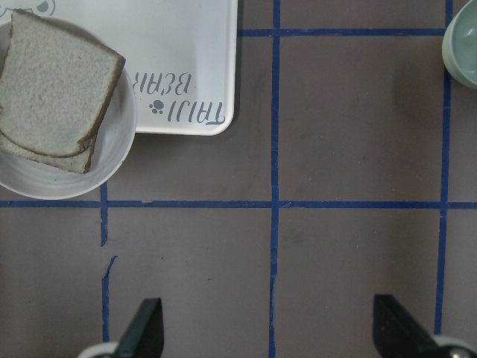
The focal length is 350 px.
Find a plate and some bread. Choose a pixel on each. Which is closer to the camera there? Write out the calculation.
Plate: at (28, 178), depth: about 37.6 cm
Bread: at (60, 76), depth: about 33.0 cm
Comparison: 33.0 < 37.6
Answer: bread
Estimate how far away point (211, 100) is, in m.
0.484
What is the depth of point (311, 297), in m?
0.501
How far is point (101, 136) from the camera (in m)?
0.383
